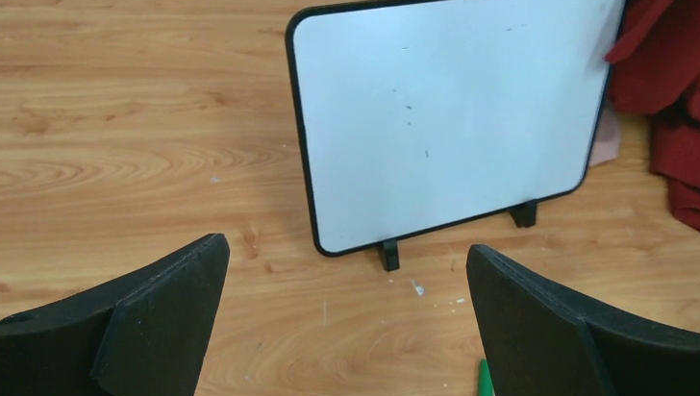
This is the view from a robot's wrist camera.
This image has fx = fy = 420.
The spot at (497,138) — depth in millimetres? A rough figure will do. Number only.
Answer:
376
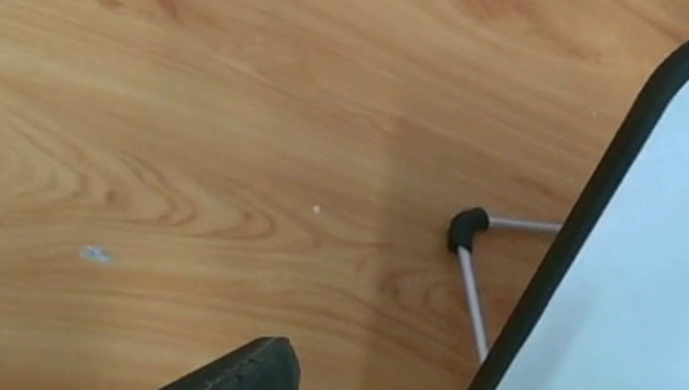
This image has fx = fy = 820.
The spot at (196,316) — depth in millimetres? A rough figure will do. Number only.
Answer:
296
